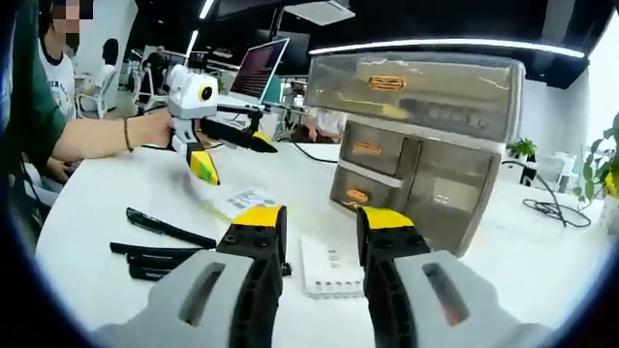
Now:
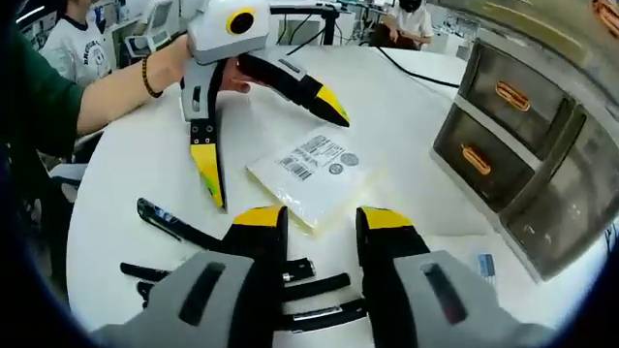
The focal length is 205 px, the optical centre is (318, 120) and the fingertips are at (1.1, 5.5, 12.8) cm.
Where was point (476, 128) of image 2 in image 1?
[354, 177]
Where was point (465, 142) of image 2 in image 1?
[349, 188]
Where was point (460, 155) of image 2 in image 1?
[347, 195]
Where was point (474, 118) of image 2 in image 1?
[350, 170]
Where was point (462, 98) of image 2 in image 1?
[342, 160]
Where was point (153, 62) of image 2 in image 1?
[133, 123]
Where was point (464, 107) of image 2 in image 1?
[344, 165]
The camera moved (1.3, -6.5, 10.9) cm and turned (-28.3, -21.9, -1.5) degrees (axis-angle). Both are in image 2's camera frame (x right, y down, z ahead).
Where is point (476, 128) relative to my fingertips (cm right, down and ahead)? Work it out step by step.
Same point in image 1: (354, 177)
Lens distortion: large, but it has little effect on this depth
Without the rotation = (354, 177) rotated by (28.3, 21.9, 1.5) degrees = (445, 75)
Shift in y = 75 - 128 = -53 px
Pixels from centre = 75 - 120 = -45 px
Depth = (focal length * move down - pixels from centre * move ahead) / shift = (205 * (-6.5) - (-45) * 10.9) / (-53) = (-1332.5 - (-490.5)) / (-53) = -842 / (-53) = 15.9 cm
Right of the camera: about 15.6 cm
Down from the camera: about 0.7 cm
Offset = (right, down, depth) - fingertips = (15.6, 0.7, 15.9) - (1.1, 5.5, 12.8) = (14.5, -4.8, 3.1) cm
Between the fingers? no
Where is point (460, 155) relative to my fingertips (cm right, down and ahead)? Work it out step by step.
Same point in image 1: (347, 195)
Lens distortion: large, but it has little effect on this depth
Without the rotation = (347, 195) rotated by (28.3, 21.9, 1.5) degrees = (432, 94)
Shift in y = 94 - 155 = -61 px
Pixels from centre = 94 - 120 = -26 px
Depth = (focal length * move down - pixels from centre * move ahead) / shift = (205 * (-6.5) - (-26) * 10.9) / (-61) = (-1332.5 - (-283.4)) / (-61) = -1049.1 / (-61) = 17.2 cm
Right of the camera: about 14.6 cm
Down from the camera: about 3.6 cm
Offset = (right, down, depth) - fingertips = (14.6, 3.6, 17.2) - (1.1, 5.5, 12.8) = (13.5, -1.9, 4.4) cm
Between the fingers? no
